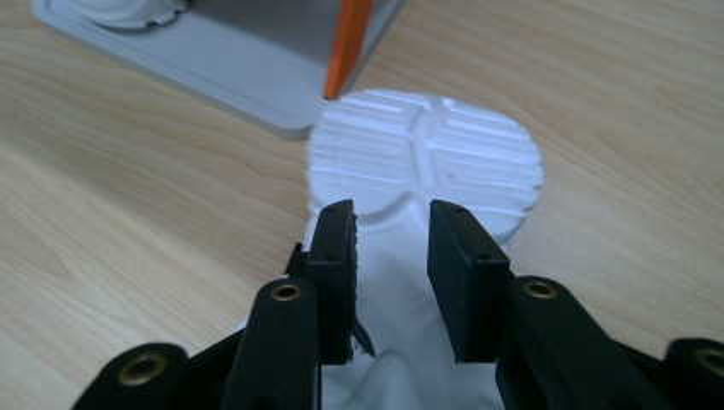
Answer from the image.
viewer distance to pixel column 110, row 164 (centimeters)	23.5
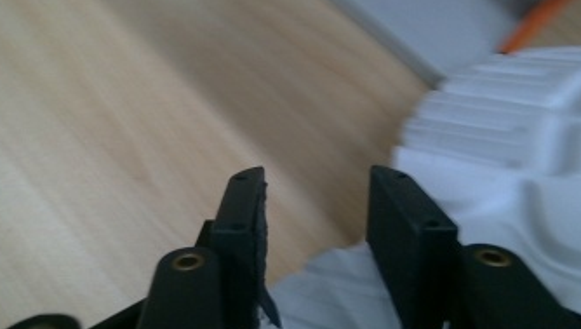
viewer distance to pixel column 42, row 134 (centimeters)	17.5
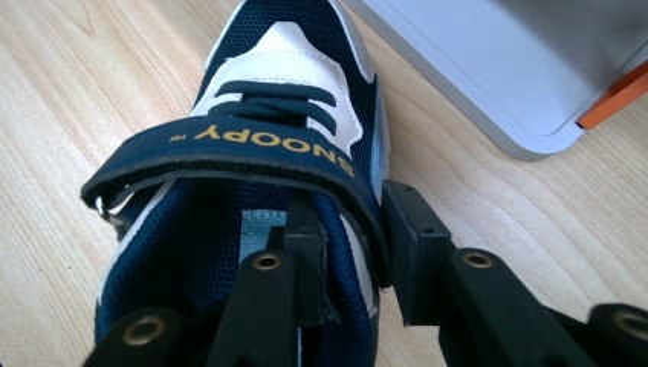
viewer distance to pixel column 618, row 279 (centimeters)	16.4
